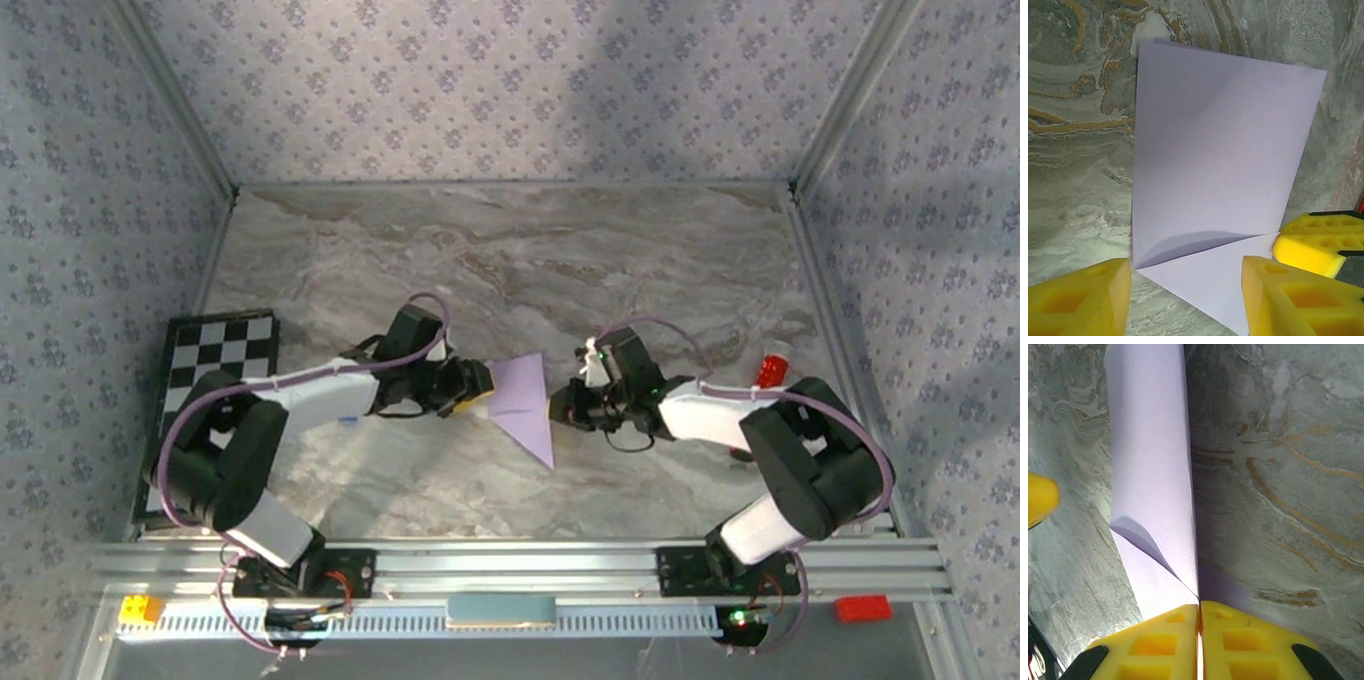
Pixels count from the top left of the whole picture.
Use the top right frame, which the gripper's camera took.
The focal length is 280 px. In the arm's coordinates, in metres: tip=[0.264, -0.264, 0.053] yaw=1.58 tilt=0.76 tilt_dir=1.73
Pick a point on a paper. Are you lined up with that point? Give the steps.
Paper: at (1222, 155)
Going straight down, the gripper lands at: (1122, 226)
Gap right in the image ≈ 0.064 m
Gap up in the image ≈ 0.019 m
Image right, in the arm's axes = (cos(yaw), sin(yaw)) = (cos(1.58), sin(1.58)) = (-0.009, 1.000)
Image up, in the arm's axes = (-sin(yaw), cos(yaw)) = (-1.000, -0.009)
Move = gap right · image right + gap up · image up = 0.064 · (-0.009, 1.000) + 0.019 · (-1.000, -0.009) = (-0.020, 0.064) m
Target = tip + move = (0.264, -0.264) + (-0.020, 0.064) = (0.244, -0.200) m
Length of the move = √((-0.020)² + 0.064²) = 0.067 m
Lined up (within 0.02 m)? 0.067 ≥ 0.02, so no
